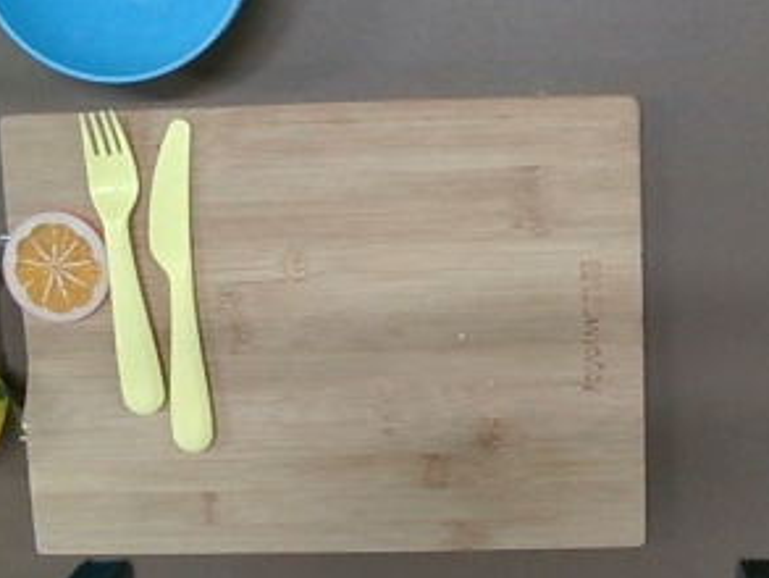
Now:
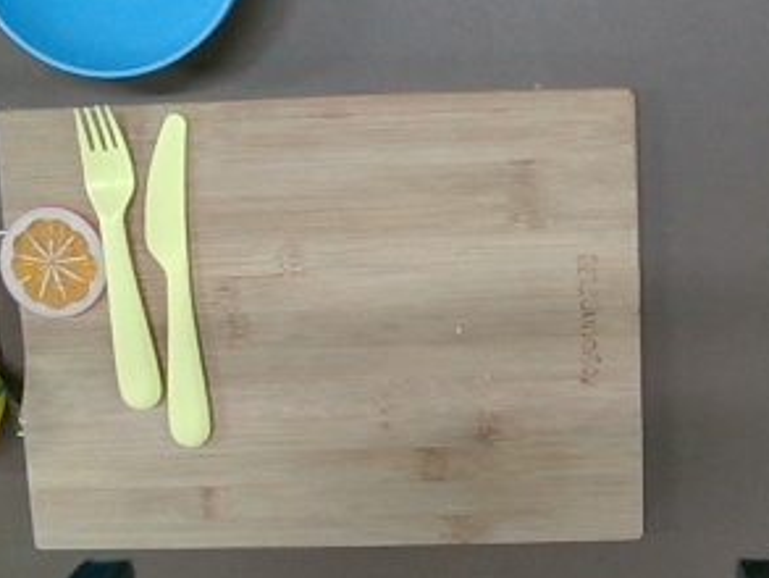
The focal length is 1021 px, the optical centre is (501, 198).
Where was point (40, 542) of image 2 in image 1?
[42, 547]
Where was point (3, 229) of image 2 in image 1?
[7, 234]
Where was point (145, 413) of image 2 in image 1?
[148, 418]
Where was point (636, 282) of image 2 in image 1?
[639, 289]
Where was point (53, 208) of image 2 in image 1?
[57, 213]
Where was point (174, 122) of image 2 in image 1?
[178, 127]
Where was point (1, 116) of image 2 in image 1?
[5, 121]
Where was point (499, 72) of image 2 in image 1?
[504, 78]
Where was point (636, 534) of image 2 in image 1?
[638, 540]
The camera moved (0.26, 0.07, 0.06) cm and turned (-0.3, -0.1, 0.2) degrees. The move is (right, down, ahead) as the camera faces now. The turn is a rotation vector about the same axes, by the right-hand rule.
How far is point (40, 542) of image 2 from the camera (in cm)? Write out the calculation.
In image 1: (42, 547)
Lens distortion: small
Corrected for the turn = (42, 547) rotated by (0.3, 0.1, -0.2) degrees = (46, 542)
Disparity in x = 46 - 40 = 6 px, too small to triangulate
Depth by eye ≈ 55.2 cm
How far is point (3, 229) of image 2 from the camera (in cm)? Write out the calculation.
In image 1: (7, 234)
Lens distortion: small
Corrected for the turn = (7, 234) rotated by (0.3, 0.1, -0.2) degrees = (9, 230)
Disparity in x = 9 - 3 = 6 px, too small to triangulate
Depth by eye ≈ 53.0 cm
